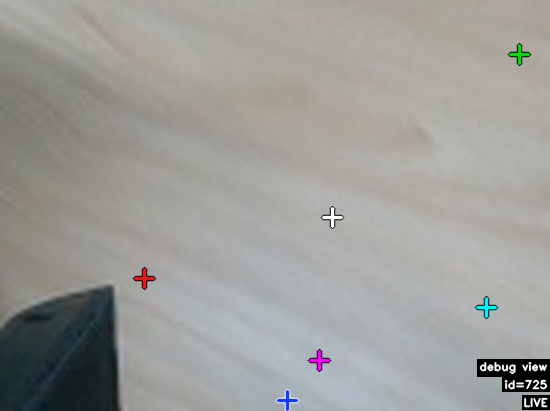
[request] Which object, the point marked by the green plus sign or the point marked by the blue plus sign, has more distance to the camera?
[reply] point marked by the green plus sign
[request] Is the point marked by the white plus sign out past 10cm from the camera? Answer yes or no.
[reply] Yes.
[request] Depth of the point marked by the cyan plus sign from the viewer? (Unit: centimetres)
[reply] 21.3
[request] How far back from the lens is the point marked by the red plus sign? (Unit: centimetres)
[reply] 23.7
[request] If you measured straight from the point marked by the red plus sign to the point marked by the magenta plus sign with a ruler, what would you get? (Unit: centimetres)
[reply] 5.5
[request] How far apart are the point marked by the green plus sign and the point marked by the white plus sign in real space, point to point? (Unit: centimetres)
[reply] 7.9
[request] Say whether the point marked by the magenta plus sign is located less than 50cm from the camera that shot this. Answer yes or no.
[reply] Yes.
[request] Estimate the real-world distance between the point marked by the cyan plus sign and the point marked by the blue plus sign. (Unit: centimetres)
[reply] 5.3
